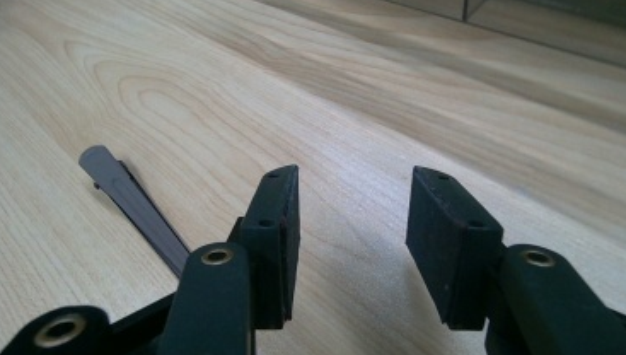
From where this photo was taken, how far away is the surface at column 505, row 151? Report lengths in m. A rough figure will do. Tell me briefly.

Roughly 0.13 meters from the viewpoint.

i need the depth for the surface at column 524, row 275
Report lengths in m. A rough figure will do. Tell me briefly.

Around 0.06 meters.

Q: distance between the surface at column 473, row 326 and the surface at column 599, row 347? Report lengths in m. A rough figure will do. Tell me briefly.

Straight line: 0.03 meters.

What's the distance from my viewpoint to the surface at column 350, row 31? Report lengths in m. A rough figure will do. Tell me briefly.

I'd say 0.19 meters.

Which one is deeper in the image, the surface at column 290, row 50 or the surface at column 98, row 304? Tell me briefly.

The surface at column 290, row 50 lies farther out.

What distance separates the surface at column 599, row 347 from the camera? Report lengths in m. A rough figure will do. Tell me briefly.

Depth: 0.05 meters.

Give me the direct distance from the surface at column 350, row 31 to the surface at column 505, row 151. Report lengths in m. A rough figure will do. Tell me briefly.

Around 0.10 meters.

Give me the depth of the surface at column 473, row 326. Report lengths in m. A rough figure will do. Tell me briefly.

Estimated at 0.07 meters.

